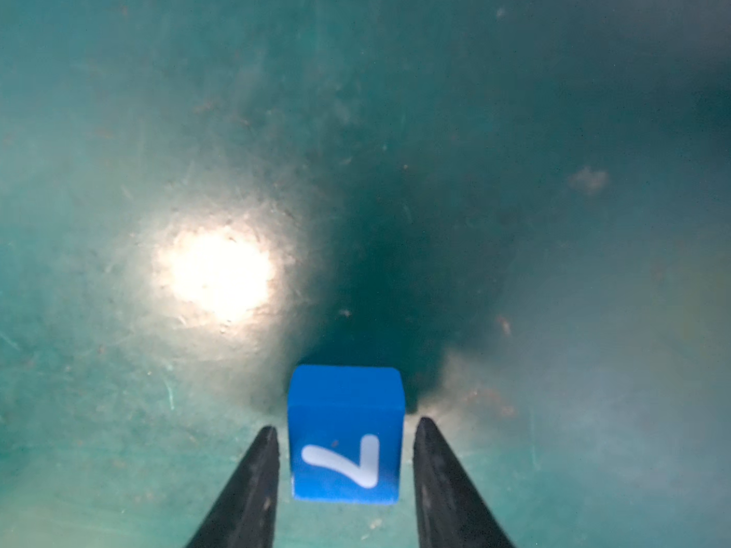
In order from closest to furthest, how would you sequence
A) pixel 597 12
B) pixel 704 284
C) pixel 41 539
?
pixel 597 12, pixel 704 284, pixel 41 539

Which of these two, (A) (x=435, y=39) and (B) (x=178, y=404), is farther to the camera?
(B) (x=178, y=404)

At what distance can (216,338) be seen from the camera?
9.8 centimetres

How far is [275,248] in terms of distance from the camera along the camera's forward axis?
89 mm

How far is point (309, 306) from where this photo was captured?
9.6 centimetres

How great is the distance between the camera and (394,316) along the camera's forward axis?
9.8 cm

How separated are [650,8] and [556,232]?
4.7cm

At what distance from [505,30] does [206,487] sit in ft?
0.49

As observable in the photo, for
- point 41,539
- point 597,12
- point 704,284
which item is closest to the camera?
point 597,12

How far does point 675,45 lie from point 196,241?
118mm

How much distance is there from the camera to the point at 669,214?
0.09m

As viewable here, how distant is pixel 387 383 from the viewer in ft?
0.32

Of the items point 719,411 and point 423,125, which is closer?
point 423,125

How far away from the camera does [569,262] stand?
3.69 inches

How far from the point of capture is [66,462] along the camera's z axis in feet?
0.37

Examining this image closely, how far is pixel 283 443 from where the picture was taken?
0.369 ft

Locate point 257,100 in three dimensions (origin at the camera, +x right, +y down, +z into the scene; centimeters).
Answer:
(-2.5, -3.8, 7.7)

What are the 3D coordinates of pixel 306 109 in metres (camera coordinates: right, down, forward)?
(-0.014, -0.036, 0.078)

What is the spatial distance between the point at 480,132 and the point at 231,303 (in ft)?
0.25

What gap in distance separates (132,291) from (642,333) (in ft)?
0.46

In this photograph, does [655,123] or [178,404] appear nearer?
[655,123]

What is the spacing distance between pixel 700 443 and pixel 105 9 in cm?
19.1

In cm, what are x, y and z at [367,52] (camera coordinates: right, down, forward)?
(0.0, -4.6, 7.4)
